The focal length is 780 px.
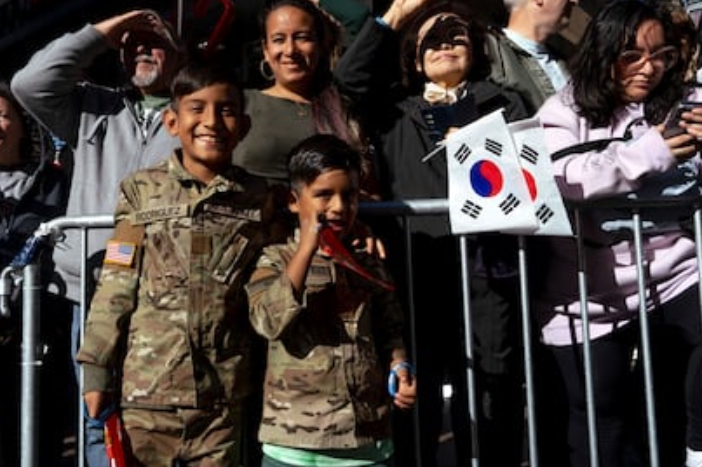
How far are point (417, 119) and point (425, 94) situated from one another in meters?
0.15

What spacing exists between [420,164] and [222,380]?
1226 millimetres

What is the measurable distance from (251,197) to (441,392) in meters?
1.22

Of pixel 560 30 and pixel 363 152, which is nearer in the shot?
pixel 363 152

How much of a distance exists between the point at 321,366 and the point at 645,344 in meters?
1.15

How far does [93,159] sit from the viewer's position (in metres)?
3.14

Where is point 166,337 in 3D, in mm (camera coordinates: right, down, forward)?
(-569, 319, 2392)

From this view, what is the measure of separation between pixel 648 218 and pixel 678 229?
0.36ft

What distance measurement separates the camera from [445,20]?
3268 millimetres

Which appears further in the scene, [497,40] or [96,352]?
[497,40]

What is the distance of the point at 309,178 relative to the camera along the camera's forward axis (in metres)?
2.40

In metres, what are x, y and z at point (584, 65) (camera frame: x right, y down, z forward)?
(0.86, -0.62, 2.93)

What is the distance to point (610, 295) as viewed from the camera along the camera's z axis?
288 cm

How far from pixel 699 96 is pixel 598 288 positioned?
0.76 metres

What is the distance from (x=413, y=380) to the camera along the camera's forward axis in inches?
98.1

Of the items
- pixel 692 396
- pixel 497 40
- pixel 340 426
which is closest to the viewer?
pixel 340 426

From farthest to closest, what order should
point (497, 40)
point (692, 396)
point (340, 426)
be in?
point (497, 40) → point (692, 396) → point (340, 426)

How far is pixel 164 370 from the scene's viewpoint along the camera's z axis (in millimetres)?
2366

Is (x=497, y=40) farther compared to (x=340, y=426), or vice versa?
(x=497, y=40)

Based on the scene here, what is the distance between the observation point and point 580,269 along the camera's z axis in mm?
2828

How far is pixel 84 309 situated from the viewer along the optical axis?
9.56ft

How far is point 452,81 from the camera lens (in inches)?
128

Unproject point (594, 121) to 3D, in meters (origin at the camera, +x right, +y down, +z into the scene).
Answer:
(0.90, -0.42, 2.94)
